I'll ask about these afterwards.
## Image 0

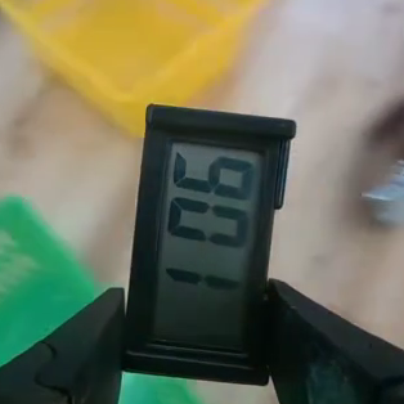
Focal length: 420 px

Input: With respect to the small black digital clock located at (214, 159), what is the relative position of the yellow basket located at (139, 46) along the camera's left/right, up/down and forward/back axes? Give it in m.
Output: left 0.027 / up 0.121 / forward 0.218
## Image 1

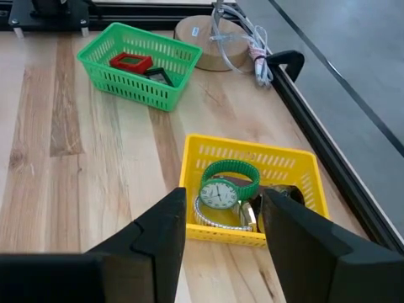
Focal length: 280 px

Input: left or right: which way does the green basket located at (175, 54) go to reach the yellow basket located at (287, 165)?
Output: right
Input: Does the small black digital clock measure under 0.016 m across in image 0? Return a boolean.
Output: false
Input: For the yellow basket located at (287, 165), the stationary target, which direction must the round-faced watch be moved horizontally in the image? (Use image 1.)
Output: right
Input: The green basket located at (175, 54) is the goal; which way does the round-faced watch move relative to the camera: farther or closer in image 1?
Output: farther
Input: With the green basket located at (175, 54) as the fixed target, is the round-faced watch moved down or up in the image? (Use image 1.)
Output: up
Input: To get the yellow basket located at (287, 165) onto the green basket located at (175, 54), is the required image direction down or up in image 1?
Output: up
